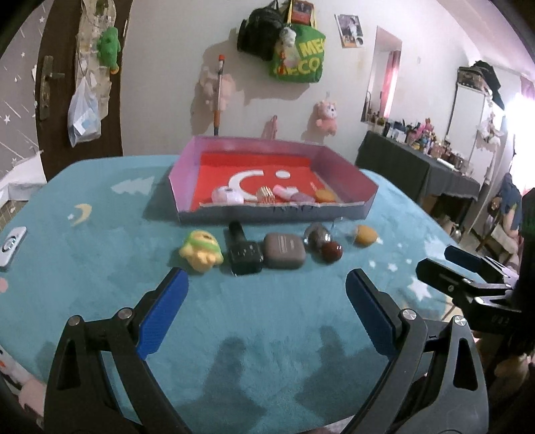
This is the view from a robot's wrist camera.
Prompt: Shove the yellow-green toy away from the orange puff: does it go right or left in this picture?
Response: left

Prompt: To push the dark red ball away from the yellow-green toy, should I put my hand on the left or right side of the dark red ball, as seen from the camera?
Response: left

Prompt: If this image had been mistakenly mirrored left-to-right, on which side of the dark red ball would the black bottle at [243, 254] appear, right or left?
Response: right

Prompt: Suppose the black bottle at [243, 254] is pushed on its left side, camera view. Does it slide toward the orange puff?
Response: yes

